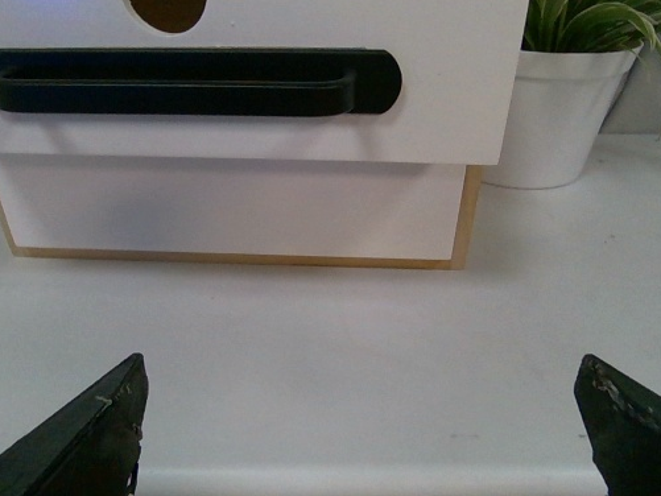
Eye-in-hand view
Depth check: which is nearer the camera, the drawer @ 446,71 or the table @ 321,335? Answer in JSON.
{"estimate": "drawer"}
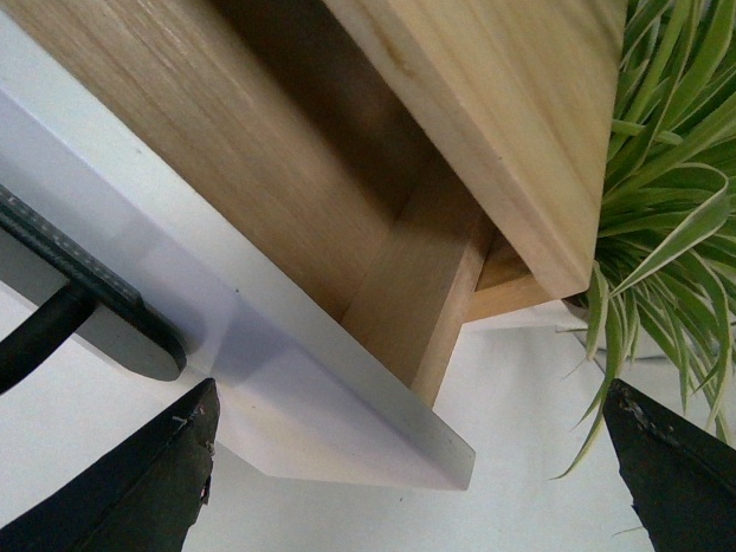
Depth check: which is nearer the camera, the point at 421,424 or the green plant @ 672,186? Answer in JSON.
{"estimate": "point at 421,424"}
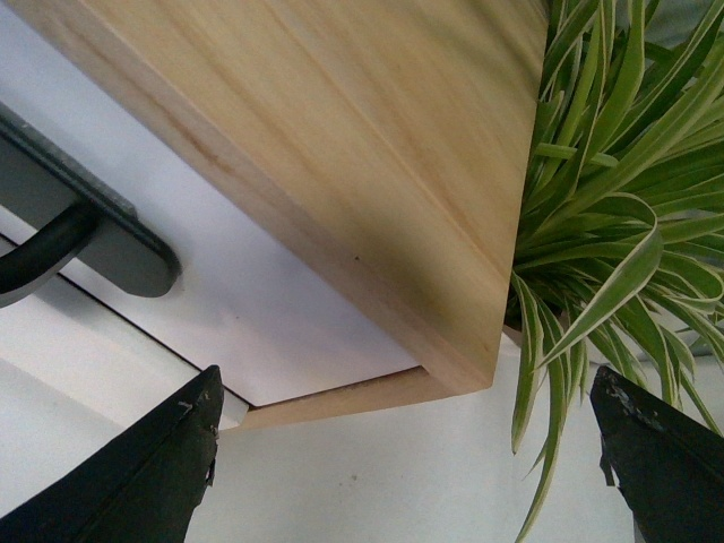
Depth check: which is nearer the camera, the point at 281,210 or the striped green plant @ 611,226? Answer in JSON.
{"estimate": "point at 281,210"}
